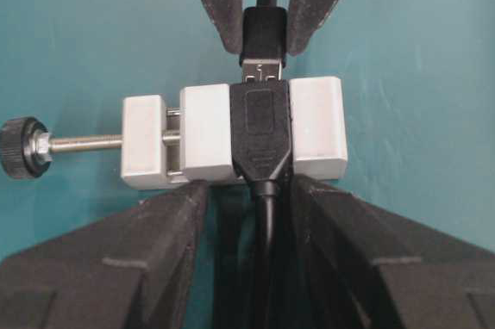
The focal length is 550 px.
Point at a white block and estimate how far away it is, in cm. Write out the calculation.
Position in the image: (320, 157)
Edge pixels: (292, 129), (344, 127)
Span in pixels = √((344 − 292)² + (129 − 127)²) = 52 px
True span ≈ 1.3 cm
Distance = focal length × true span / span in pixels = 550 × 1.3 / 52 = 13.8 cm
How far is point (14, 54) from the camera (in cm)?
19.2
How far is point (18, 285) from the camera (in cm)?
7.6
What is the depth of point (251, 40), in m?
0.145
